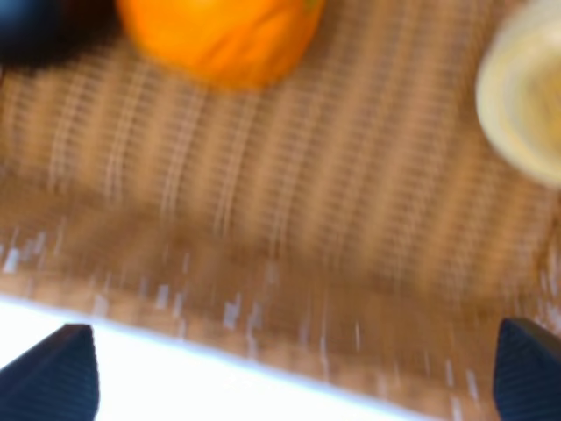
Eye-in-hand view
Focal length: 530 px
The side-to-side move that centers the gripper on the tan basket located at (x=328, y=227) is 18 millimeters to the right.
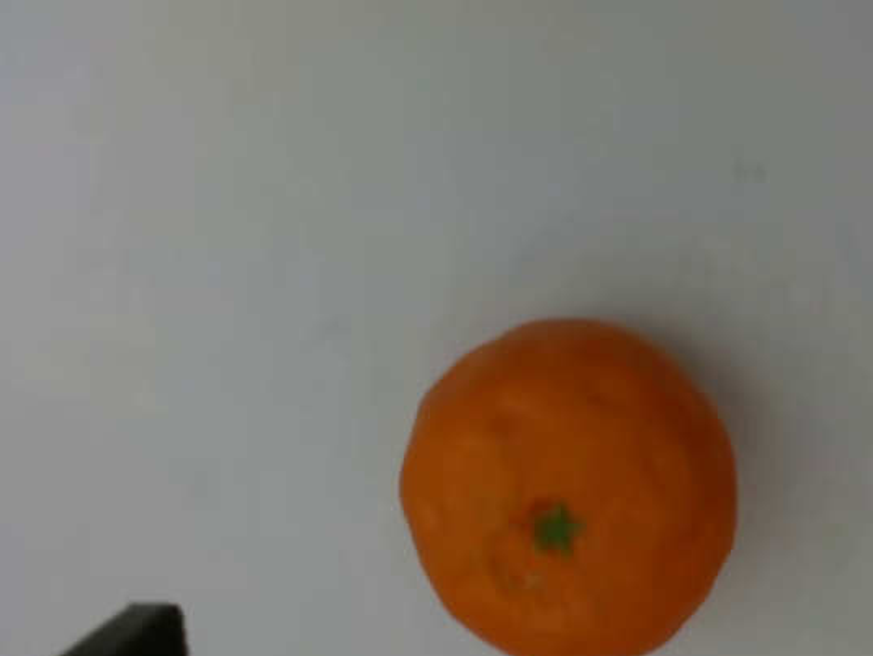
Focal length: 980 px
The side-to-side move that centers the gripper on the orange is 8 millimeters to the right.
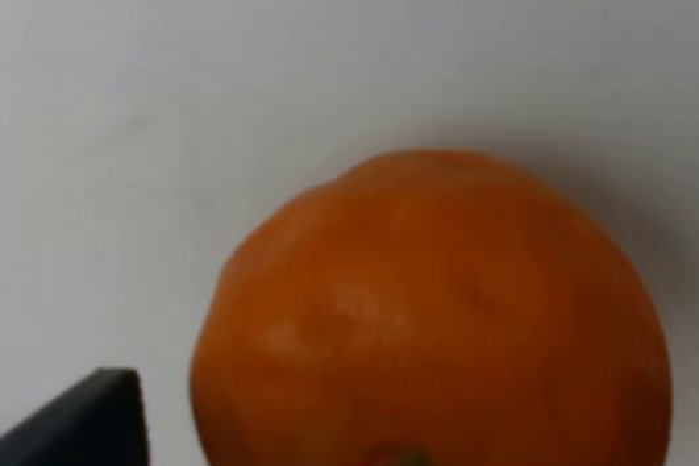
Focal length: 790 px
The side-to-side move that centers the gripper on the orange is 3 millimeters to the left.
